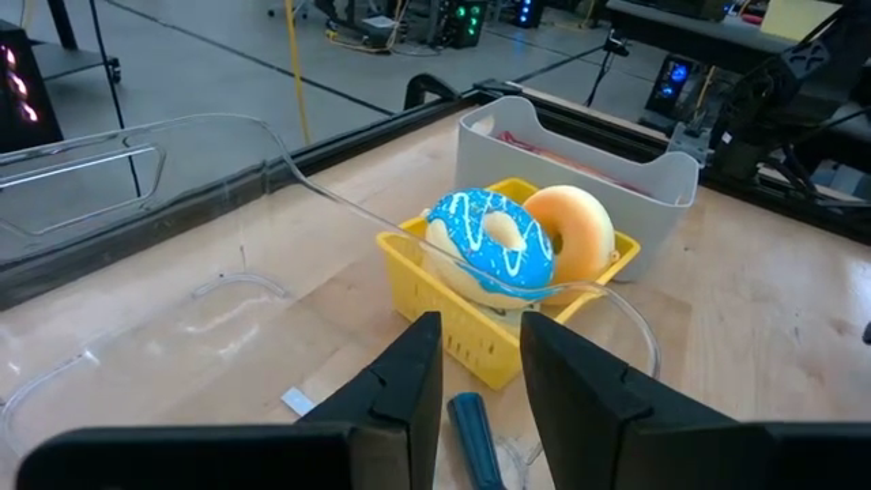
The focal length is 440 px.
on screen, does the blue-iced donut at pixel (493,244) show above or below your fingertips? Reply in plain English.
The blue-iced donut at pixel (493,244) appears above the fingertips in the camera image.
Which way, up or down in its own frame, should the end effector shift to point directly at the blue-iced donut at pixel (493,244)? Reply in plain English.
The gripper should go down.
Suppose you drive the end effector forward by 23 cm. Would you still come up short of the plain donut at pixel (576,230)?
no
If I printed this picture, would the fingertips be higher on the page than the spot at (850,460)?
Yes.
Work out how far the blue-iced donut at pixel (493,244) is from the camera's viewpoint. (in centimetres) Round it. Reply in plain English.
Close to 25 cm.
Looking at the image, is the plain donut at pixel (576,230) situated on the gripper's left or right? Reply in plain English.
Right!
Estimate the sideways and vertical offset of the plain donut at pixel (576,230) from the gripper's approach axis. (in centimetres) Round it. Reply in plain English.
The gripper should go 8 cm right and 3 cm down.
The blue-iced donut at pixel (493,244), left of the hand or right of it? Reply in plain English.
It's right for the blue-iced donut at pixel (493,244).
